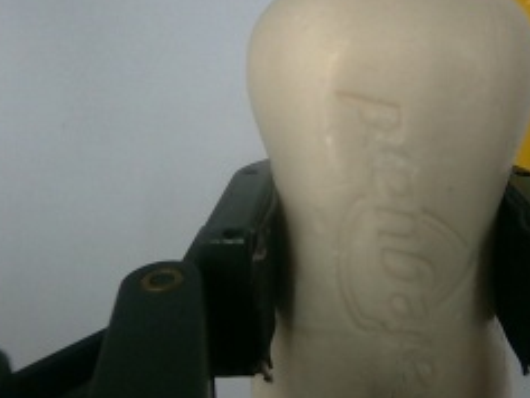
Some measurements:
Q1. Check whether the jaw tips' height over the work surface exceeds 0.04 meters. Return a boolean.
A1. true

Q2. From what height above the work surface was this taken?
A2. The camera is at 0.207 meters.

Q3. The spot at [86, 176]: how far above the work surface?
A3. It's 0.000 meters up.

